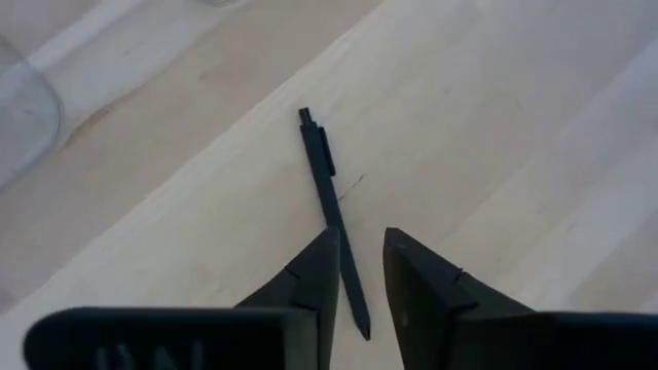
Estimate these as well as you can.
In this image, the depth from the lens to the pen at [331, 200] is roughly 202 mm.
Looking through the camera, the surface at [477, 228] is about 219 mm away.
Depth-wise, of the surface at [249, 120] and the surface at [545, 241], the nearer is the surface at [249, 120].
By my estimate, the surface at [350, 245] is 207 mm from the camera.
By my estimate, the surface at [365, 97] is 206 mm from the camera.
